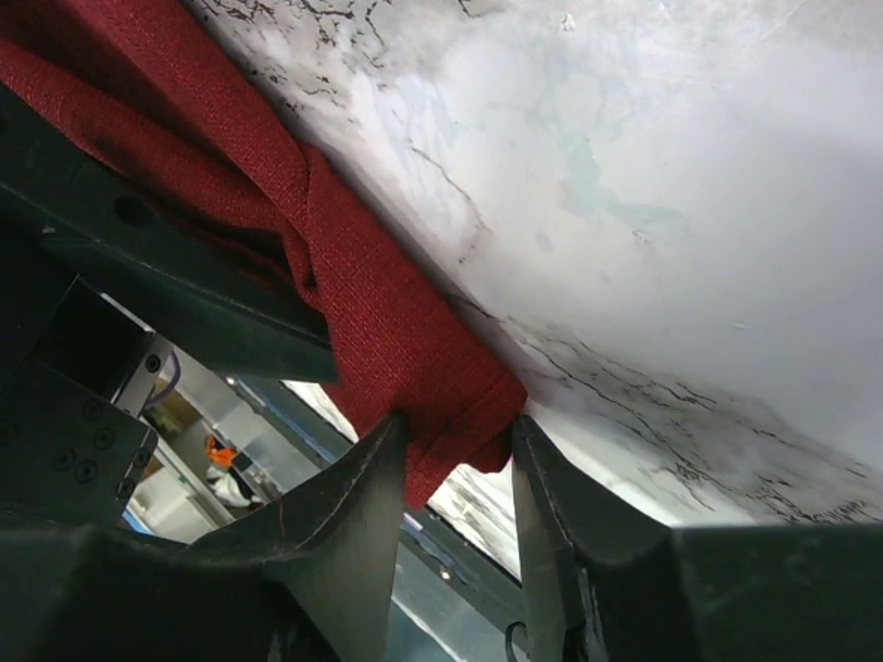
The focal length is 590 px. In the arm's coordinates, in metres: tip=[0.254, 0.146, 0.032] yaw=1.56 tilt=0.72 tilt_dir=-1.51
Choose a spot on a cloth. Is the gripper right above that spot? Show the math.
Cloth: at (117, 67)
Spot straight below the gripper: (457, 427)
Error right in the picture ≈ -0.114 m
Error up in the picture ≈ 0.057 m
Picture right, in the arm's axes = (cos(yaw), sin(yaw)) = (cos(1.56), sin(1.56)) = (0.011, 1.000)
Picture up, in the arm's axes = (-sin(yaw), cos(yaw)) = (-1.000, 0.011)
Move = error right × picture right + error up × picture up = -0.114 × (0.011, 1.000) + 0.057 × (-1.000, 0.011) = (-0.058, -0.113) m
Goal = tip + move = (0.254, 0.146) + (-0.058, -0.113) = (0.196, 0.033) m
Distance to move = √((-0.058)² + (-0.113)²) = 0.127 m
Lined up (within 0.02 m)? 0.127 ≥ 0.02, so no
